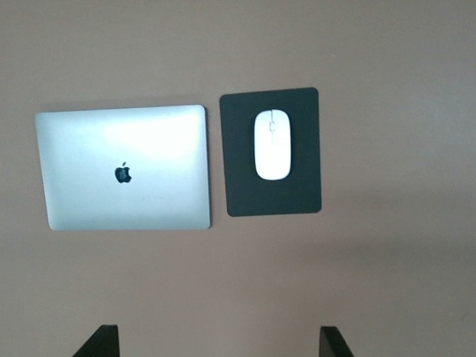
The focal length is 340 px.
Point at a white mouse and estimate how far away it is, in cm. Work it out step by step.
Pixel: (271, 134)
Edge pixels: (272, 110), (272, 179)
Apparent size = 179 - 110 = 69 px
Actual size ≈ 11.4 cm
Depth = focal length · actual size / apparent size = 340 · 11.4 / 69 = 56.2 cm
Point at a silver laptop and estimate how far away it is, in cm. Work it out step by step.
Pixel: (125, 169)
Edge pixels: (42, 174), (207, 166)
Apparent size = √((207 - 42)² + (174 - 166)²) = 165 px
Actual size ≈ 30.5 cm
Depth = focal length · actual size / apparent size = 340 · 30.5 / 165 = 62.8 cm
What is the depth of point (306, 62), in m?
0.549
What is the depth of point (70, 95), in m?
0.590
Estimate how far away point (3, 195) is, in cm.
63.5
